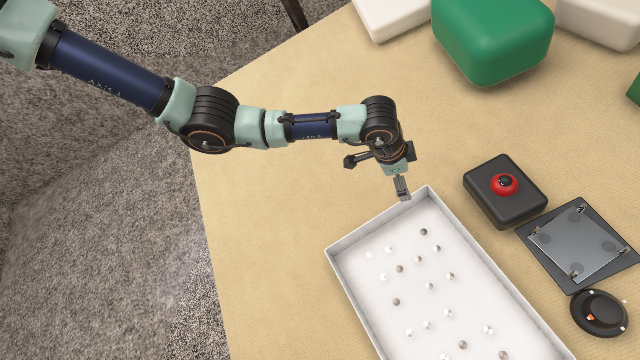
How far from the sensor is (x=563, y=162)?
0.885 metres

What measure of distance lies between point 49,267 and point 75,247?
240mm

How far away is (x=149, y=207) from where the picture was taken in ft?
7.817

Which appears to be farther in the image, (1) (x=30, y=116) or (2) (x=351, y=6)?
(1) (x=30, y=116)

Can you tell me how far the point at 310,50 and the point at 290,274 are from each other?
0.949m

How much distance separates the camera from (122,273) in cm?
219.0

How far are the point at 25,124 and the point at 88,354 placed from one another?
5.631ft

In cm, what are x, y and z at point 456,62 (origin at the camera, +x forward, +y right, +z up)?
(107.7, 43.9, 37.8)

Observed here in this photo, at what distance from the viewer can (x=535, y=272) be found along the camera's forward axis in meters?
0.795

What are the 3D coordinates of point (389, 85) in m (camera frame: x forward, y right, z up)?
(1.204, 0.250, 0.340)

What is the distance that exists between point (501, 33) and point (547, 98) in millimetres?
249

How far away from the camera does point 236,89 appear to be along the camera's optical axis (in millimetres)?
1493

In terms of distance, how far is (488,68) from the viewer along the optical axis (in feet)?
3.134

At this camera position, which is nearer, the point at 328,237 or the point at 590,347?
the point at 590,347

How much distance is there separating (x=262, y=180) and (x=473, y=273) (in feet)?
2.412

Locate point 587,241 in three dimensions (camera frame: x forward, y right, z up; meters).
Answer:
(0.774, 0.619, -0.142)

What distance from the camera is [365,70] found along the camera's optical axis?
127.8 centimetres

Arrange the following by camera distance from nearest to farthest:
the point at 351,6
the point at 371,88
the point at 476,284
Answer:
the point at 476,284 < the point at 371,88 < the point at 351,6

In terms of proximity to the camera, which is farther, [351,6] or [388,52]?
[351,6]

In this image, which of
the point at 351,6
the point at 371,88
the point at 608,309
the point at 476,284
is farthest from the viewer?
the point at 351,6

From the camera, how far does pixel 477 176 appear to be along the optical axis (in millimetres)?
875

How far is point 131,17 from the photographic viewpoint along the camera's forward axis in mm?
2181

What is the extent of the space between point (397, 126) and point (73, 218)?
2925 mm
